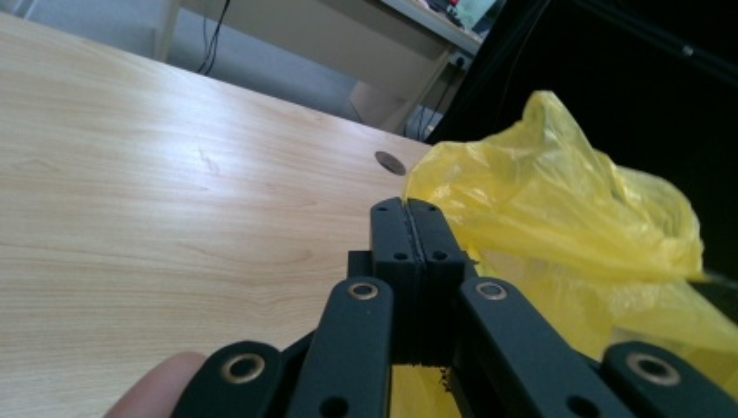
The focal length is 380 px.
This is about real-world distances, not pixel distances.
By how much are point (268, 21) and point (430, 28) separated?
2.413ft

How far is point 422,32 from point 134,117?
165.4 centimetres

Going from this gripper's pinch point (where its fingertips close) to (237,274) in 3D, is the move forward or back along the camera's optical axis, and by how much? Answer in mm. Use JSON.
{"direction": "forward", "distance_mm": 139}

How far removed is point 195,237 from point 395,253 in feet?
0.690

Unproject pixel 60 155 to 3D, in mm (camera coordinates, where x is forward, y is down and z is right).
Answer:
(246, -35, -203)

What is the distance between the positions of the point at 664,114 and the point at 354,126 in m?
0.997

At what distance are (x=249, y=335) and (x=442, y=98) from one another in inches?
77.52

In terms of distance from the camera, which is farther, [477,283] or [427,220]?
[427,220]

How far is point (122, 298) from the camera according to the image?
20.3cm

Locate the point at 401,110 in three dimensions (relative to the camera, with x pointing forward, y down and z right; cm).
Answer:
(204.3, -53.3, 17.4)

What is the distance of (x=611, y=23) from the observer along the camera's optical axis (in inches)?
46.33

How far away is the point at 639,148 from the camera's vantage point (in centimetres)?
106.7

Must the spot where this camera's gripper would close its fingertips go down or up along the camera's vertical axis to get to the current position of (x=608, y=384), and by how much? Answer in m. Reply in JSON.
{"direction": "down", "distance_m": 0.019}

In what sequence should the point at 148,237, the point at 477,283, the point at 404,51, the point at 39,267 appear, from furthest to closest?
the point at 404,51 > the point at 148,237 > the point at 39,267 > the point at 477,283

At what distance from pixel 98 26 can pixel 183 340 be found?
1.853 metres

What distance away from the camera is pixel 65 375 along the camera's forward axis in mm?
167

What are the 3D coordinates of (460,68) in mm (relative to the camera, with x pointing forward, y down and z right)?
(1929, -719, 468)

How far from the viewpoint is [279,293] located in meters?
0.260

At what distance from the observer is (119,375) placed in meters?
0.177

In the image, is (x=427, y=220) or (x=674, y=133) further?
(x=674, y=133)

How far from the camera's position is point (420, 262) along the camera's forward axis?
3.35 inches

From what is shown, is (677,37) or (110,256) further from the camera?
(677,37)

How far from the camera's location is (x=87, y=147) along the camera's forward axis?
0.864 ft

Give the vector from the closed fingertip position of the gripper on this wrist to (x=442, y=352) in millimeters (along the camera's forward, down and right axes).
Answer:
(-28, 25, 7)

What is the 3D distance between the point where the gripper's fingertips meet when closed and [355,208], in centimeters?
27.2

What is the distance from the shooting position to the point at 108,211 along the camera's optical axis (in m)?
0.236

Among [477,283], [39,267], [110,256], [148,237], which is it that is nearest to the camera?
[477,283]
